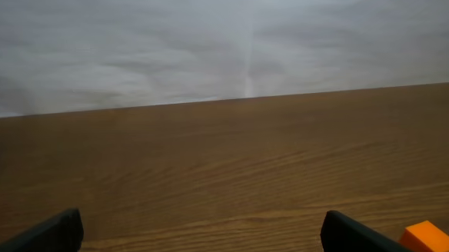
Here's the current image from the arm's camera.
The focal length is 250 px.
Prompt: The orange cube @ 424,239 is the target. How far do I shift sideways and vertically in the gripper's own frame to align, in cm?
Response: 19.3 to the right, then 10.4 down

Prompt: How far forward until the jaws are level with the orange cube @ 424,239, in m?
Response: 0.086

